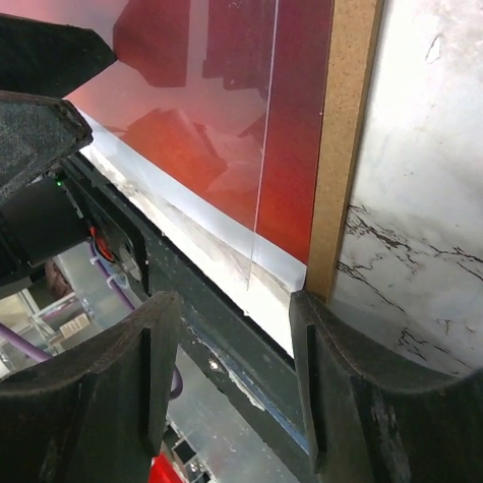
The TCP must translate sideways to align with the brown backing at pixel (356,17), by 1.1 in right.
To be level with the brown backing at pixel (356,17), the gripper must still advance 0.3 in.
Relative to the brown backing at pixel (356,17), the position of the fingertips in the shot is lower.
